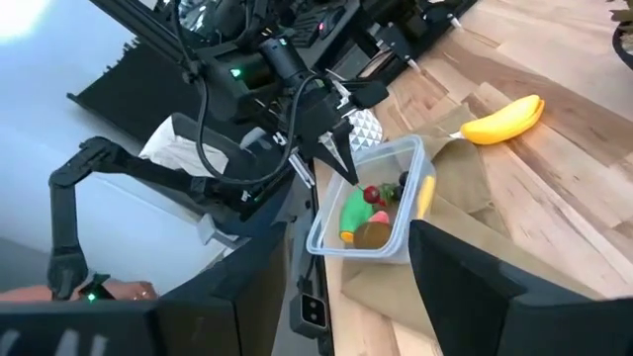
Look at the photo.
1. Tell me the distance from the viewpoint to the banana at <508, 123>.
Depth: 37.2 centimetres.
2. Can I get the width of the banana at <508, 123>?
About 3.3 centimetres.
